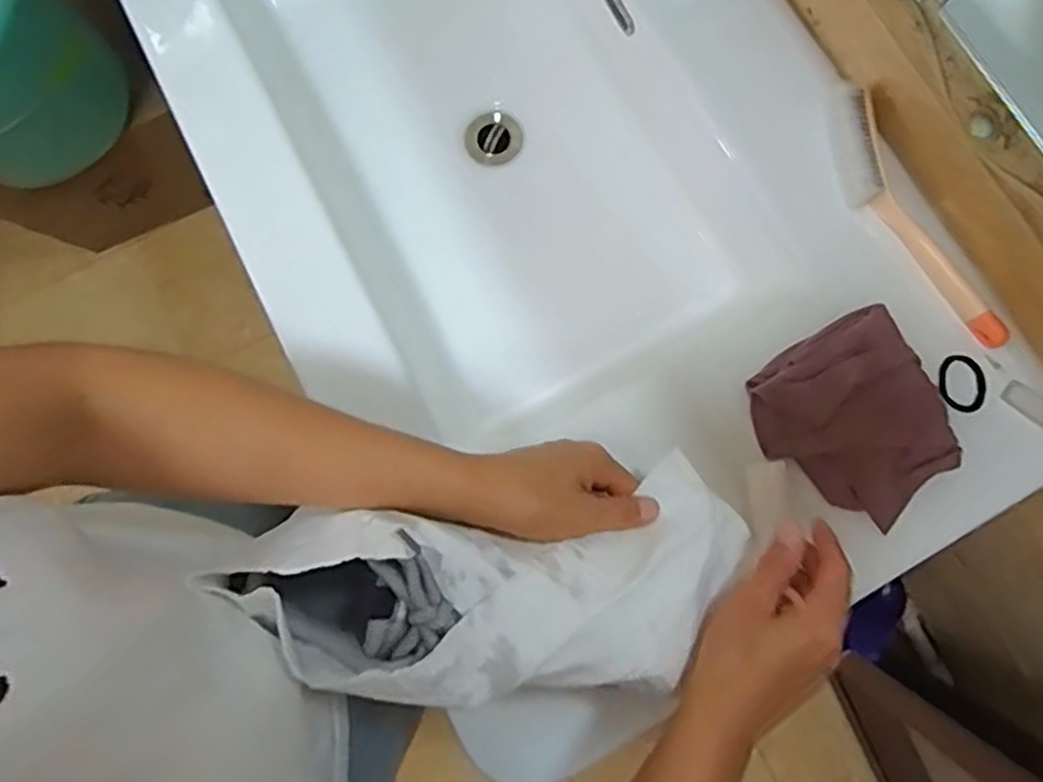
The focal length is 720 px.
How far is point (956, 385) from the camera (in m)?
0.56
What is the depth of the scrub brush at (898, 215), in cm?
57.3
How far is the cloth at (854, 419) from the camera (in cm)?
54.0
